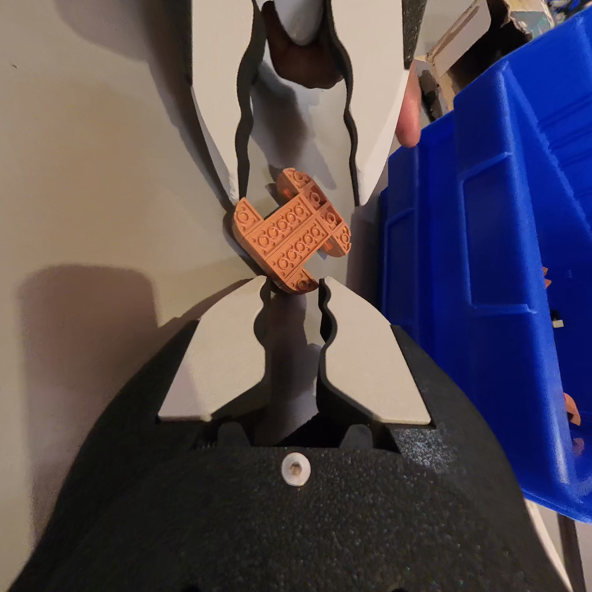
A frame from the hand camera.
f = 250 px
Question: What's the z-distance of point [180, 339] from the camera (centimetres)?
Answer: 8.5 centimetres

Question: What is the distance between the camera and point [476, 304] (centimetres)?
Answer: 11.2 centimetres

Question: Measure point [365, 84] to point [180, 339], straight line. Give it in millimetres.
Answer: 128 millimetres

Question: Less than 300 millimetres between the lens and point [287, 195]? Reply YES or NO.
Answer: YES

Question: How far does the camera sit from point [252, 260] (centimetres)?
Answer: 15.2 centimetres

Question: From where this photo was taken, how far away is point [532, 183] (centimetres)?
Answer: 19.7 centimetres

